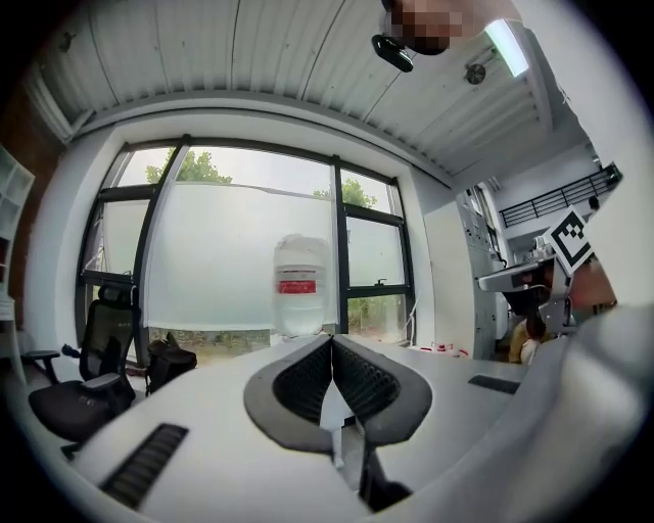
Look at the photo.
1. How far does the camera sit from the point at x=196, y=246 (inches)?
approx. 38.2 inches
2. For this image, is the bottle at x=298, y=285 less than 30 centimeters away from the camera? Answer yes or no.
no
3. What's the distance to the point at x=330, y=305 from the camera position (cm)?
approx. 127.9 centimeters
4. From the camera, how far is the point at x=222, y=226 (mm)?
approx. 1071 millimeters
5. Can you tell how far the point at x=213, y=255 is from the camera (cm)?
approx. 101.4 centimeters
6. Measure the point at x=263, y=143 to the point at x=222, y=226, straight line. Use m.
approx. 0.974 meters
